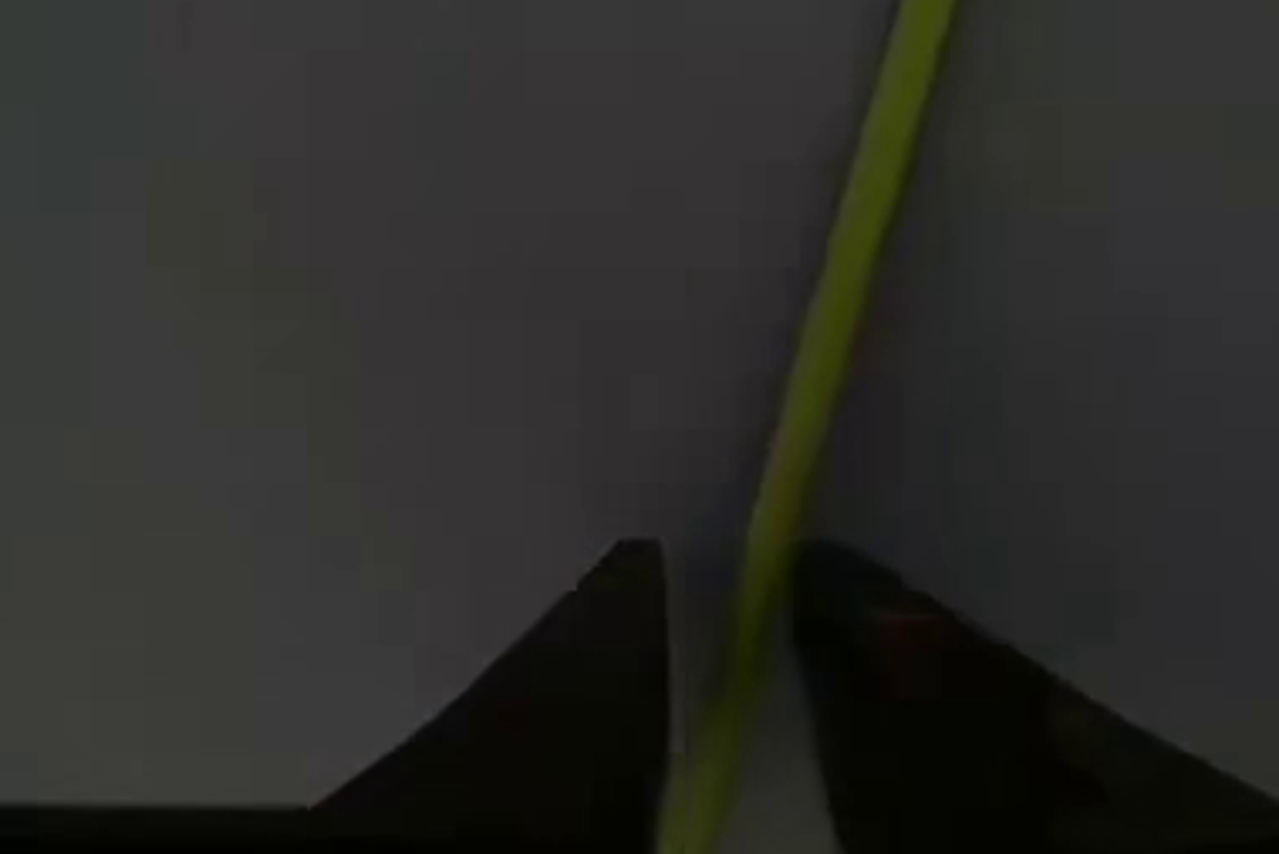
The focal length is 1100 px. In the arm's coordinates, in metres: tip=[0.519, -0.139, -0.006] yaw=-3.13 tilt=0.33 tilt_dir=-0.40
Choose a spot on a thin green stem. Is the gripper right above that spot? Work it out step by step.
Thin green stem: pixel (852, 318)
Spot straight below the gripper: (745, 579)
Offset right in the picture: about 0.010 m
Offset up in the picture: about 0.028 m
Picture right, in the arm's axes = (cos(yaw), sin(yaw)) = (cos(-3.13), sin(-3.13)) = (-1.000, -0.012)
Picture up, in the arm's axes = (-sin(yaw), cos(yaw)) = (0.012, -1.000)
Move = offset right * picture right + offset up * picture up = 0.010 * (-1.000, -0.012) + 0.028 * (0.012, -1.000) = (-0.010, -0.028) m
Goal = tip + move = (0.519, -0.139) + (-0.010, -0.028) = (0.509, -0.167) m
Distance to move = sqrt((-0.010)^2 + (-0.028)^2) = 0.030 m
Lined up (within 0.02 m)? 0.030 >= 0.02, so no
